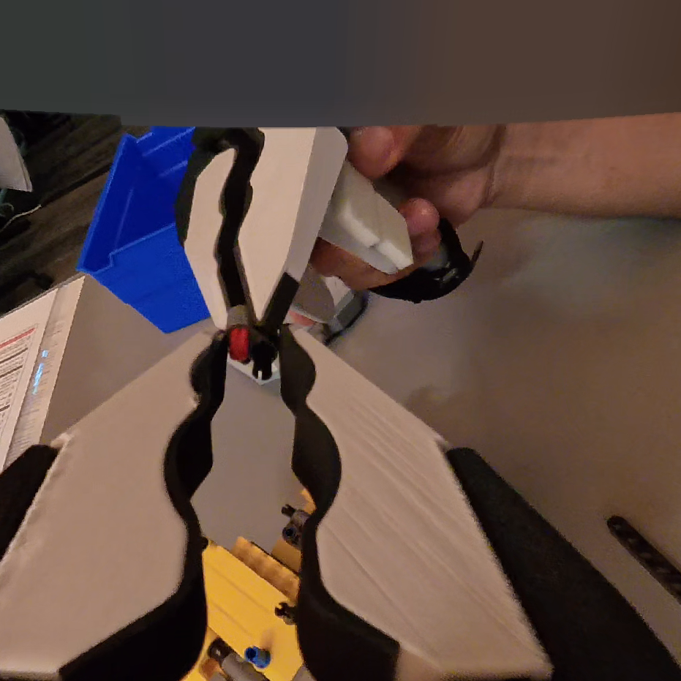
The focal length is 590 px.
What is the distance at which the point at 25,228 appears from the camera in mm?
2932

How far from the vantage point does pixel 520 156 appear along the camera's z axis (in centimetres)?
29.2

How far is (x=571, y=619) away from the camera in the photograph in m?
0.071

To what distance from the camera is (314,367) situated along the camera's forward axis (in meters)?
0.116

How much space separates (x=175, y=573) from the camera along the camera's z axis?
0.069m

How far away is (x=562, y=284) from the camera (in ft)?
1.270

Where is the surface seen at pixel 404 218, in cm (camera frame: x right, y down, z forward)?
(2.0, -4.4, 22.5)

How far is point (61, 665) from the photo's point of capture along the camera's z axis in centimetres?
5.7

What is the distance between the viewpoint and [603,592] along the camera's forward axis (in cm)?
7.5

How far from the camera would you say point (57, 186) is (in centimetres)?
313.4

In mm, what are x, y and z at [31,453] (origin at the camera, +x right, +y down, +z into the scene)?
(-50, 18, 87)
